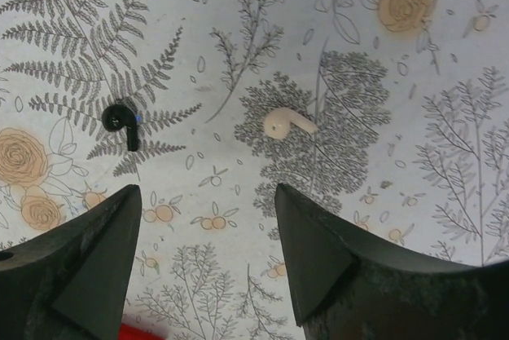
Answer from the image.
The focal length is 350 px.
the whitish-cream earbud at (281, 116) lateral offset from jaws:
Right 41 millimetres
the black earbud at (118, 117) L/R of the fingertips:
Left
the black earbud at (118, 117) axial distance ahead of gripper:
62 millimetres
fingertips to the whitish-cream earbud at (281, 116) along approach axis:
60 millimetres
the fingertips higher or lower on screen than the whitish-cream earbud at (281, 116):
Lower
